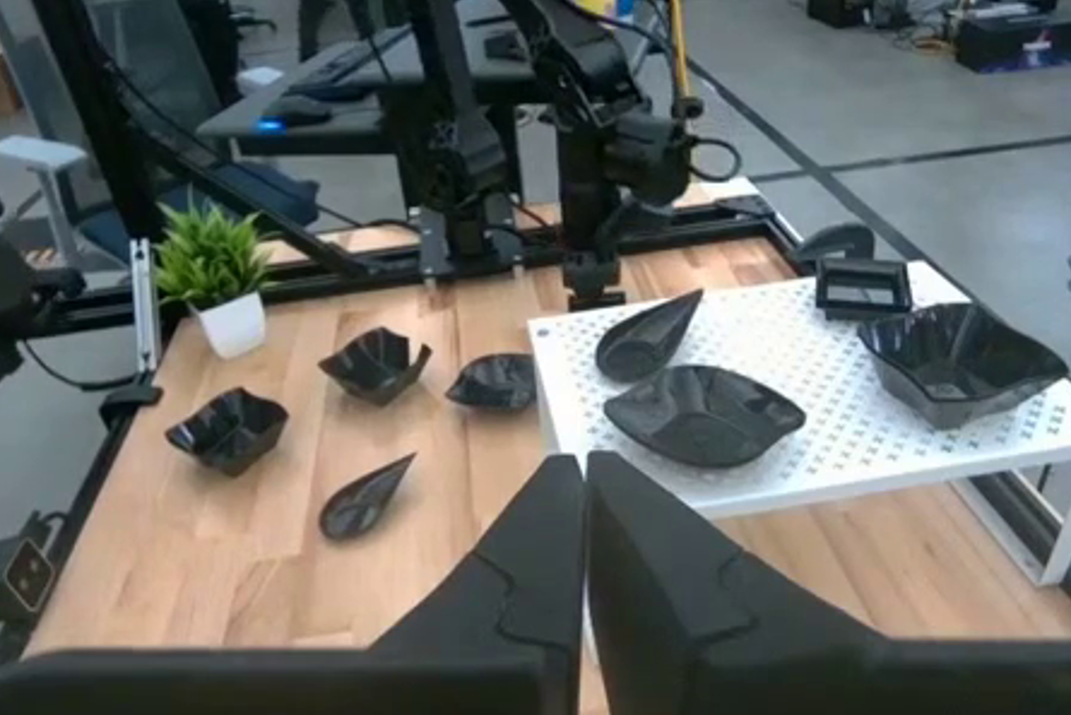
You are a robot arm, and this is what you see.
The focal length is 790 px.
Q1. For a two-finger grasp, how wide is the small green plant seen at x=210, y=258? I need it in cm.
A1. Something like 10.3 cm.

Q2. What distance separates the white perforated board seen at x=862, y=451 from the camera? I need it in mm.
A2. 446 mm from the camera.

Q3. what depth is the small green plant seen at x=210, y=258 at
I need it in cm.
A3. Close to 78.7 cm.

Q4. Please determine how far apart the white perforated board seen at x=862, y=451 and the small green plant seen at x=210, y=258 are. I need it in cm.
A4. They're about 62.6 cm apart.

